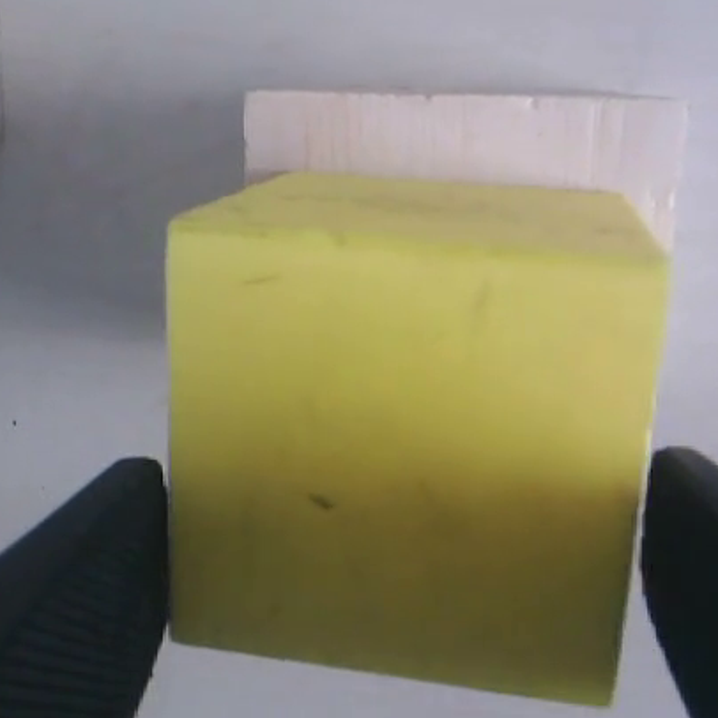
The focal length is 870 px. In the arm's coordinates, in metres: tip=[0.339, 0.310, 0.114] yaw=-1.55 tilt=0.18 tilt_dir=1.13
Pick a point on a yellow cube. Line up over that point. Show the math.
Yellow cube: pixel (416, 363)
Where the gripper would land: (407, 520)
Offset right in the image ≈ 0.002 m
Offset up in the image ≈ 0.028 m
Image right, in the arm's axes = (cos(yaw), sin(yaw)) = (cos(-1.55), sin(-1.55)) = (0.021, -1.000)
Image up, in the arm's axes = (-sin(yaw), cos(yaw)) = (1.000, 0.021)
Move = offset right × image right + offset up × image up = 0.002 × (0.021, -1.000) + 0.028 × (1.000, 0.021) = (0.028, -0.001) m
New position = tip + move = (0.339, 0.310) + (0.028, -0.001) = (0.367, 0.309) m
Length of the move = √(0.028² + (-0.001)²) = 0.028 m
Already lined up (within 0.02 m)? 0.028 ≥ 0.02, so no
